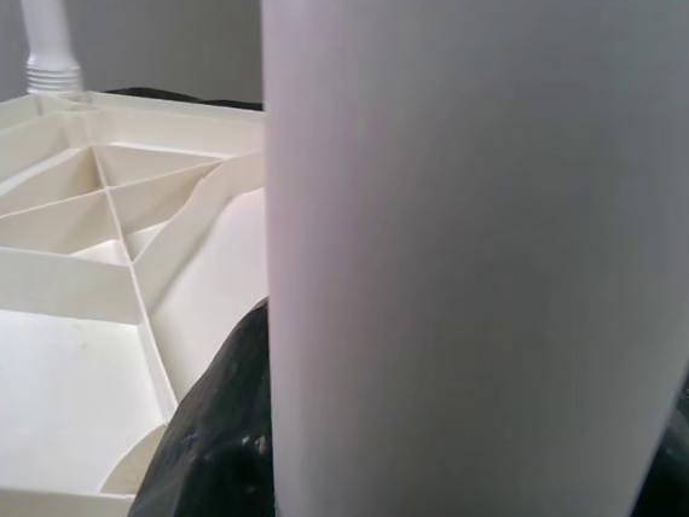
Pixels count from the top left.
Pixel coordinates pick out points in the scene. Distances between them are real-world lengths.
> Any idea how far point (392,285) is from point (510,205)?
1.4 centimeters
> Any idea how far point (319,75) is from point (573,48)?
2.2 centimeters
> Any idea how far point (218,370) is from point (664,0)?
6.4 centimeters
